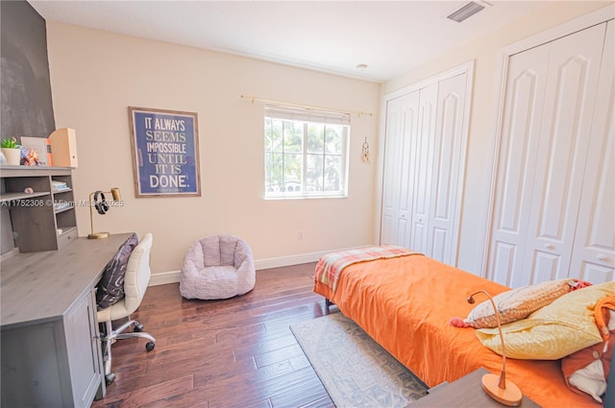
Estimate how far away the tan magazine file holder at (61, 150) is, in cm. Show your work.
Edge pixels: (63, 127), (63, 167)
Actual span ~ 33.9 cm
Apparent span = 167 - 127 = 40 px
Focal length ~ 250 px
Depth = focal length * actual span / apparent span = 250 * 33.9 / 40 = 211.9 cm
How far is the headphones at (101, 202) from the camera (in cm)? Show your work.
Edge pixels: (95, 191), (105, 214)
Actual span ~ 23.7 cm
Apparent span = sqrt((105 - 95)**2 + (214 - 191)**2) = 25 px
Depth = focal length * actual span / apparent span = 250 * 23.7 / 25 = 237.0 cm
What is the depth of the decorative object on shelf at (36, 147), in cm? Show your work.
Edge pixels: (20, 143), (50, 143)
Actual span ~ 23.3 cm
Apparent span = 50 - 20 = 30 px
Depth = focal length * actual span / apparent span = 250 * 23.3 / 30 = 194.2 cm
